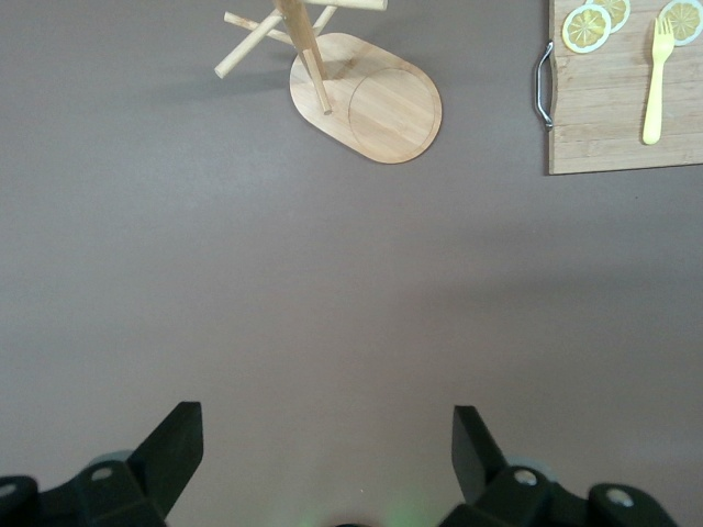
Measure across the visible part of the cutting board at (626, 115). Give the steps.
Real size ≈ 18.8 cm
Edge pixels: (626, 23), (626, 168)
Size in pixels = 168 − 23 = 145 px
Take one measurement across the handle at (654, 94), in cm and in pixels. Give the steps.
Real size ≈ 10.5 cm
Edge pixels: (651, 144), (657, 62)
Size in pixels = √((657 − 651)² + (144 − 62)²) = 82 px
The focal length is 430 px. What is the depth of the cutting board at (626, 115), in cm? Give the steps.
Distance from the camera = focal length × real size / size in pixels = 430 × 18.8 / 145 = 55.8 cm
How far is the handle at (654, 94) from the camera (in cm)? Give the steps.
Distance from the camera = focal length × real size / size in pixels = 430 × 10.5 / 82 = 55.1 cm
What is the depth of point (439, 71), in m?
0.587
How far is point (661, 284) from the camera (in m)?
0.630
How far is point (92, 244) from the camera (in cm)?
63.1
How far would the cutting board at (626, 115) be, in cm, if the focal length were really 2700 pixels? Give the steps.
Distance from the camera = focal length × real size / size in pixels = 2700 × 18.8 / 145 = 350.1 cm
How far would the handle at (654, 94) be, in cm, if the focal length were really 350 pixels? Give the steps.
Distance from the camera = focal length × real size / size in pixels = 350 × 10.5 / 82 = 44.8 cm
